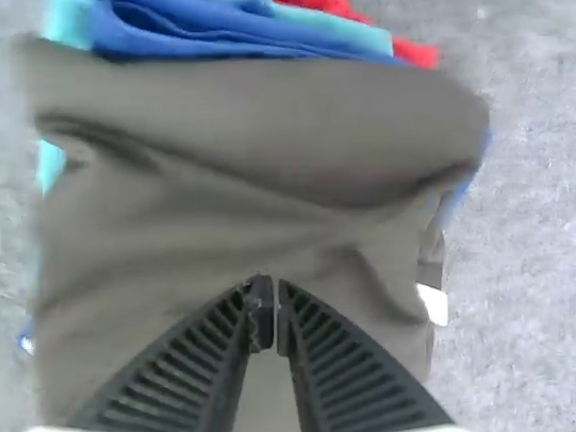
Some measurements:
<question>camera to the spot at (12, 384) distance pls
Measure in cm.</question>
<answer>22.9 cm</answer>
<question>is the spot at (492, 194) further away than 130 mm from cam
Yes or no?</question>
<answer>Yes</answer>
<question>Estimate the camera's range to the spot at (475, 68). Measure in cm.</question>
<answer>23.8 cm</answer>
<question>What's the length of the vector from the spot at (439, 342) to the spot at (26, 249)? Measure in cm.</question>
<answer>21.7 cm</answer>
